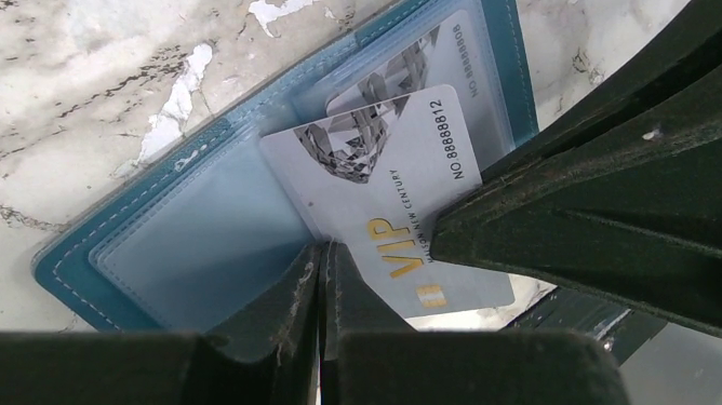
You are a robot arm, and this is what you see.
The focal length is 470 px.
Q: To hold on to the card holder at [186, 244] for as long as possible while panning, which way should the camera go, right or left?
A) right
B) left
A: B
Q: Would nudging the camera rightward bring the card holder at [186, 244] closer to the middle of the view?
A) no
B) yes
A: A
